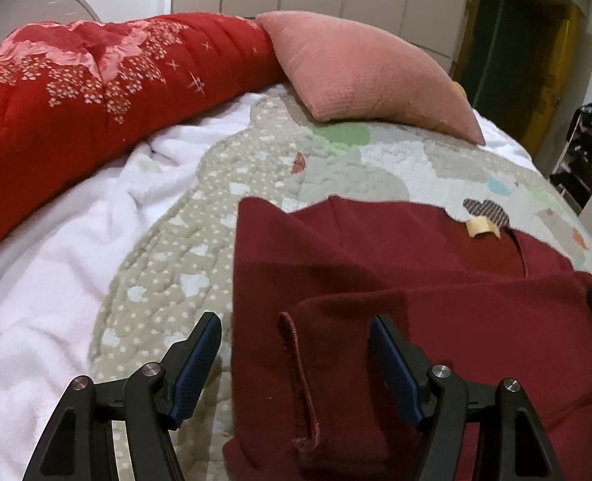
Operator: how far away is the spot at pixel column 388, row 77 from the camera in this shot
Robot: About 30.4 centimetres from the camera.
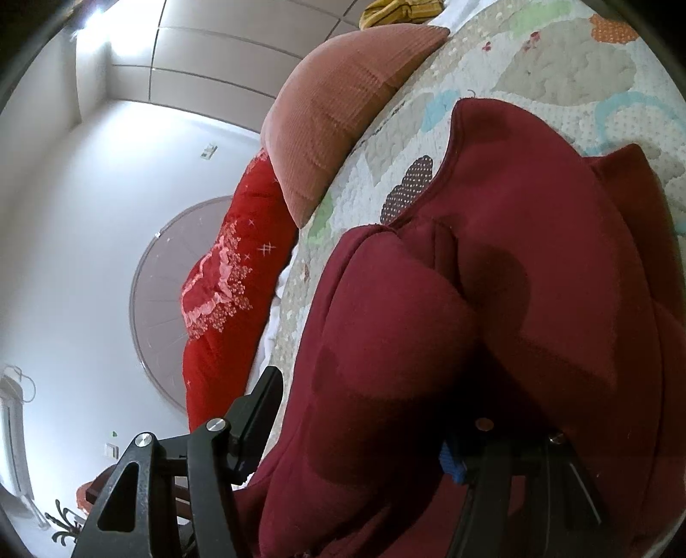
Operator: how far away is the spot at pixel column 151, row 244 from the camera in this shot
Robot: About 126.3 centimetres from the camera.
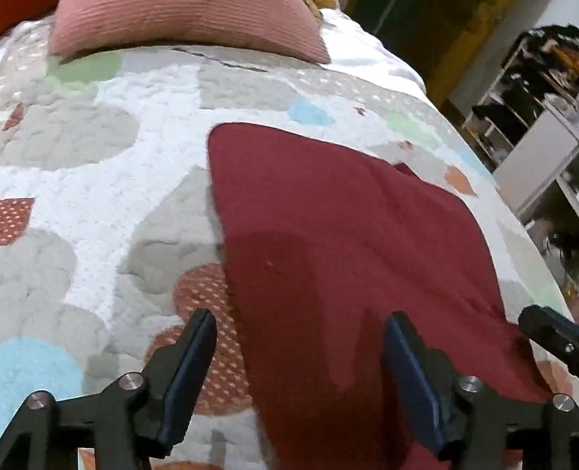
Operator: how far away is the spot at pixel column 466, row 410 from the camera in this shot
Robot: About 6.6 centimetres from the camera.
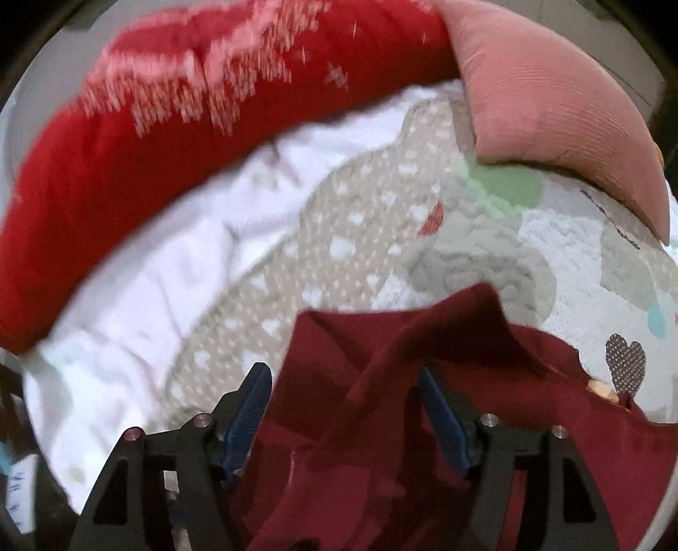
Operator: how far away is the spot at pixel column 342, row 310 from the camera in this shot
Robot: About 16.3 centimetres from the camera.
